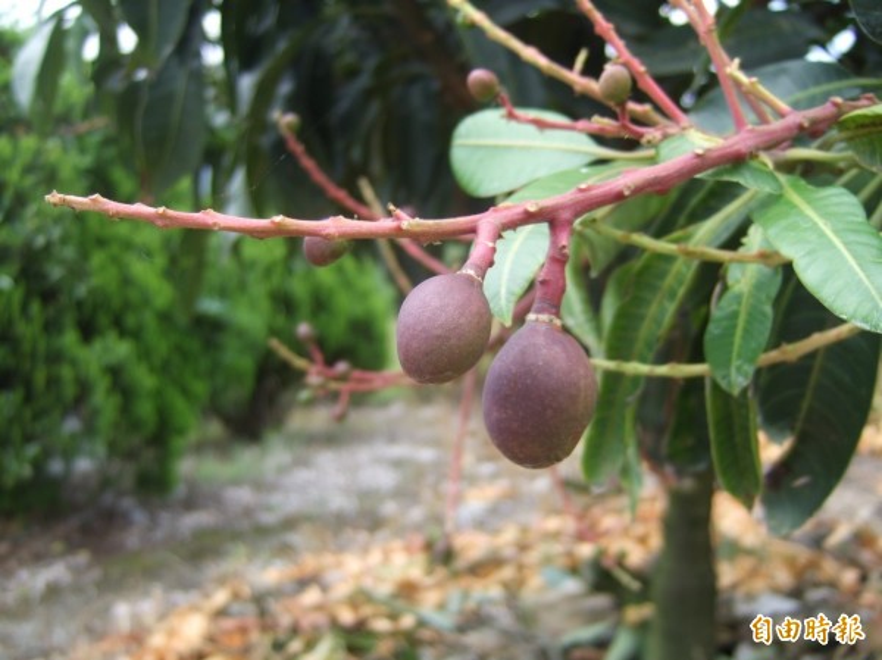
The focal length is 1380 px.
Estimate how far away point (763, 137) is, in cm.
45.6
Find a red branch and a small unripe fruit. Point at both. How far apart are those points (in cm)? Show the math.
Red branch: pixel (499, 213), depth: about 36.4 cm
Small unripe fruit: pixel (538, 396), depth: about 35.9 cm
Gap across the image: about 4.9 cm
Depth gap = 36.4 - 35.9 = 0.5 cm
Straight-line distance = sqrt(gap across the image^2 + depth gap^2) = sqrt(4.9^2 + 0.5^2) = 4.9 cm
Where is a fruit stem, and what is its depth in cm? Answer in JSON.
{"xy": [553, 271], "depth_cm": 37.3}
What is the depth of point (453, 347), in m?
0.35
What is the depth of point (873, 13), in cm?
54.7
